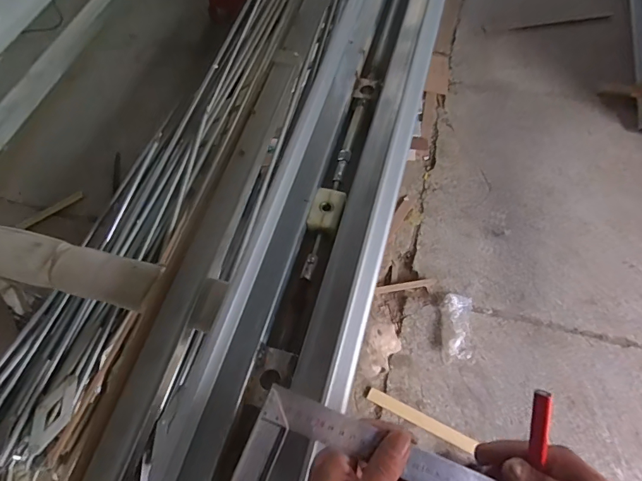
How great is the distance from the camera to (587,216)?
1.670 metres

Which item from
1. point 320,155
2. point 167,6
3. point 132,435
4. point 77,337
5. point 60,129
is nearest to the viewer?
point 132,435

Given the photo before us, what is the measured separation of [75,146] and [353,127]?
5.262 ft

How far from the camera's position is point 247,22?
5.971 feet

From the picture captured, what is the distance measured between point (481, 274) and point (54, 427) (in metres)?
1.458

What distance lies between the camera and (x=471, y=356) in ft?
4.735

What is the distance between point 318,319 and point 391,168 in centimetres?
25.7

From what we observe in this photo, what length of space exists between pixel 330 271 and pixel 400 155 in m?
0.227

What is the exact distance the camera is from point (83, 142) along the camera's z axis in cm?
181.0

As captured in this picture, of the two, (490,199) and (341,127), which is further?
(490,199)

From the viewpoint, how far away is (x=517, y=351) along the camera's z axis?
4.694 ft

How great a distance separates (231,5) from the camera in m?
2.344

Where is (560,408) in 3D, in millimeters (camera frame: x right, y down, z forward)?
(782, 549, 1328)

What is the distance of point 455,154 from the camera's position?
1.869 meters

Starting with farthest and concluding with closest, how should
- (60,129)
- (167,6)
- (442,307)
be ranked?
1. (167,6)
2. (60,129)
3. (442,307)

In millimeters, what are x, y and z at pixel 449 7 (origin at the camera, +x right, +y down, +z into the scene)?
(740, -1341, 2344)

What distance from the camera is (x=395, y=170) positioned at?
2.055 feet

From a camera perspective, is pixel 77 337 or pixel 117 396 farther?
pixel 77 337

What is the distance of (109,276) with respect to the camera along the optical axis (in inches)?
26.68

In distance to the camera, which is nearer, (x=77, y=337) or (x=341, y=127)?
(x=341, y=127)

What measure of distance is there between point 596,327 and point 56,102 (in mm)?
2300

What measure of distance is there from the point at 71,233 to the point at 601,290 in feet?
7.008

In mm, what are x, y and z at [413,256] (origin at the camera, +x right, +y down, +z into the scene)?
(373, 65, 1640)
